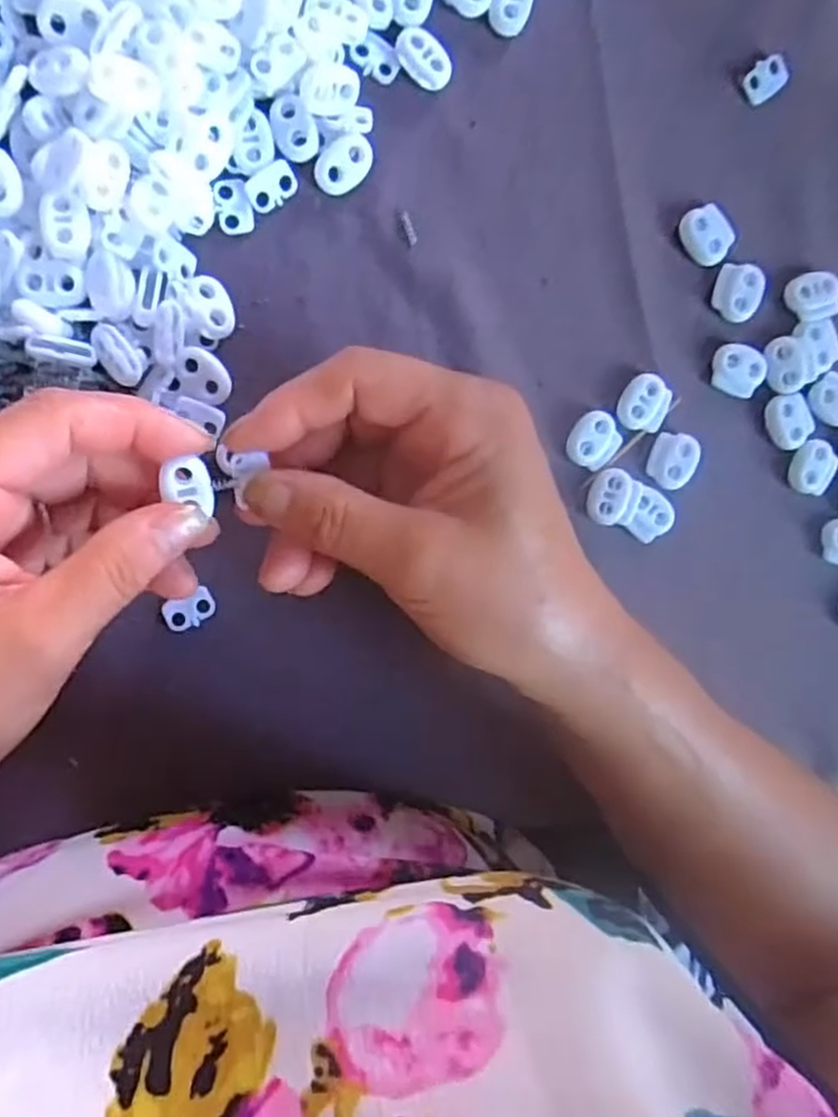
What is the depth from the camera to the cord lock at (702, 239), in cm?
30.2
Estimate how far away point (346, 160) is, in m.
0.276
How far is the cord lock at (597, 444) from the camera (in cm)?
30.3
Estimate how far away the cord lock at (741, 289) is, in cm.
30.6
